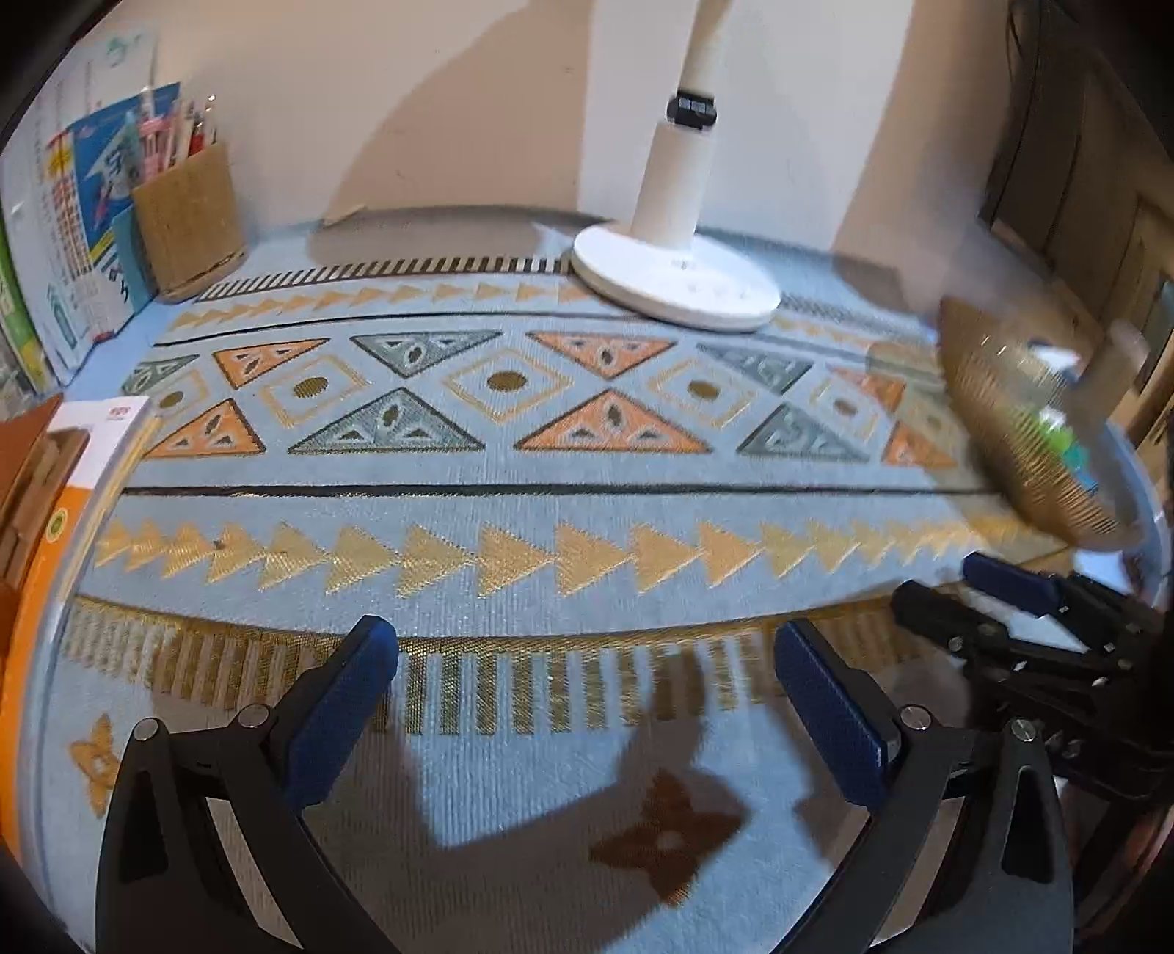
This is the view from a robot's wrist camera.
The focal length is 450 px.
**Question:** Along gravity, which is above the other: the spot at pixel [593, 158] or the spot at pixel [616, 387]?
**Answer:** the spot at pixel [593, 158]

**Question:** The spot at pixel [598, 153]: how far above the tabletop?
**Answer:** 7.3 cm

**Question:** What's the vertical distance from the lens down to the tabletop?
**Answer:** 13.3 cm

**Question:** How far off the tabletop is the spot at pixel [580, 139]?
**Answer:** 8.5 cm

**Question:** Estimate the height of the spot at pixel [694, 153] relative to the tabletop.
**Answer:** 9.9 cm

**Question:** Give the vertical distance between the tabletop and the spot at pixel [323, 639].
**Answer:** 0.0 cm

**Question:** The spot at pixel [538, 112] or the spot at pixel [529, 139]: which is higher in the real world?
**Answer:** the spot at pixel [538, 112]

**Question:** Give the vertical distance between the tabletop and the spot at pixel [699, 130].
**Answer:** 11.7 cm

